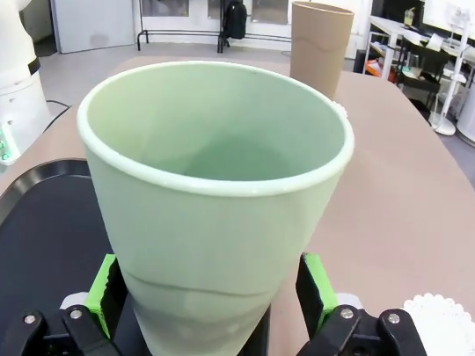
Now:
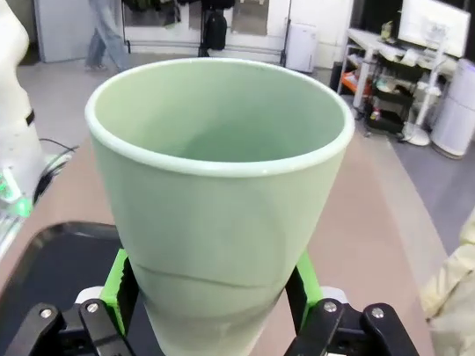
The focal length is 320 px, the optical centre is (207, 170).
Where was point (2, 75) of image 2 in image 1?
[3, 12]
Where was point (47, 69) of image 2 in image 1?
[63, 59]
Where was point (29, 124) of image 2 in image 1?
[32, 73]
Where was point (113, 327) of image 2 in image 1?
on the gripper
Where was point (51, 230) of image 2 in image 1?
[39, 171]
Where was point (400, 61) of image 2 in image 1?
[425, 46]
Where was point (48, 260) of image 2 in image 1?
[31, 206]
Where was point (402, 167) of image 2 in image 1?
hidden
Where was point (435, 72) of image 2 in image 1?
[461, 58]
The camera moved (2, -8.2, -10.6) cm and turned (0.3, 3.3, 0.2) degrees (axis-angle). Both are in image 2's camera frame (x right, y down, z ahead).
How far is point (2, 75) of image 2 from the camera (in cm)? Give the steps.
In image 1: (3, 12)
Lens distortion: too large to triangulate
Estimated depth ≈ 49.7 cm
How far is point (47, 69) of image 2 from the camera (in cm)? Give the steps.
In image 1: (63, 59)
Lens distortion: too large to triangulate
Estimated depth ≈ 352.0 cm
